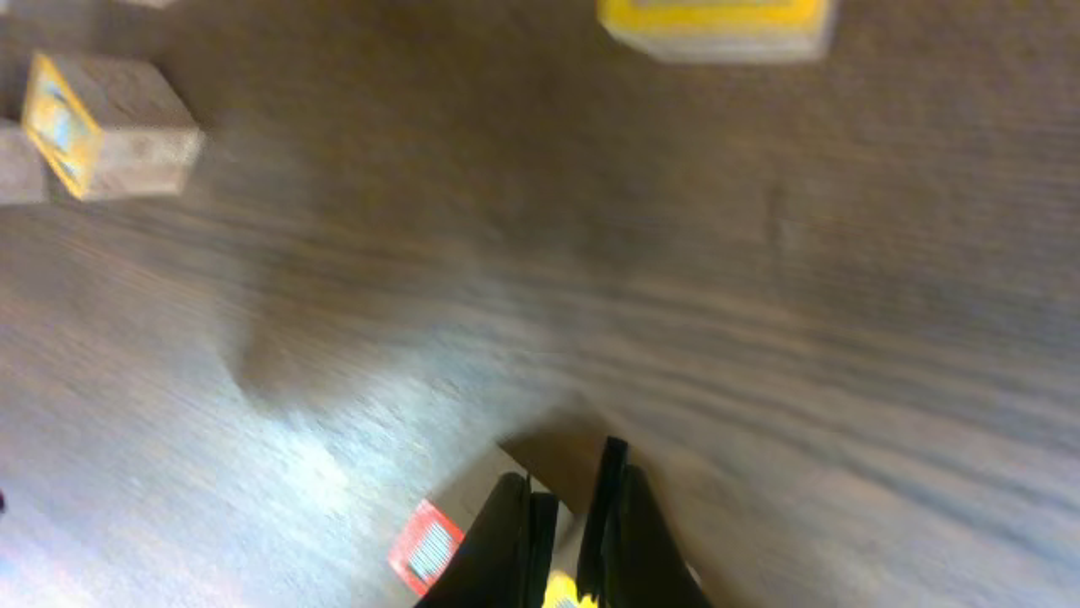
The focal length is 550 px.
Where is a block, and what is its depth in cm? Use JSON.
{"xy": [110, 127], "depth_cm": 16.1}
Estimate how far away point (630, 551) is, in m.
0.063
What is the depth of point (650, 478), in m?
0.136
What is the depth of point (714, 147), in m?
0.112
